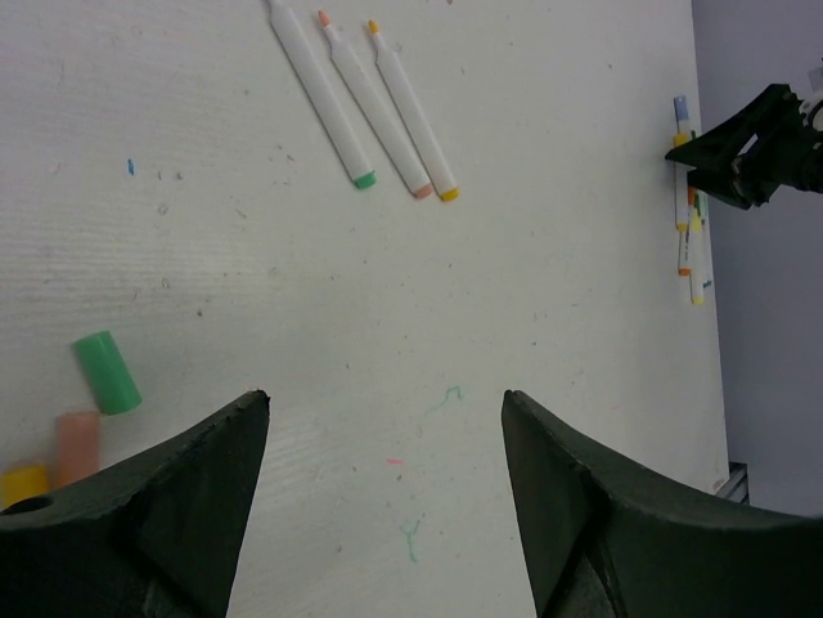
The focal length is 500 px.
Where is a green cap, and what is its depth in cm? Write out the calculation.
Location: (107, 374)
Edges: (91, 335), (124, 411)
Apparent size = √((124 − 91)² + (411 − 335)²) = 83 px
Physical size ≈ 3.0 cm
Distance from the camera = focal length × physical size ÷ apparent size = 500 × 3.0 ÷ 83 = 18.1 cm
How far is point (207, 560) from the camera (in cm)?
9.9
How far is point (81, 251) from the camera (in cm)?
18.4
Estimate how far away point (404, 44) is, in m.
0.304
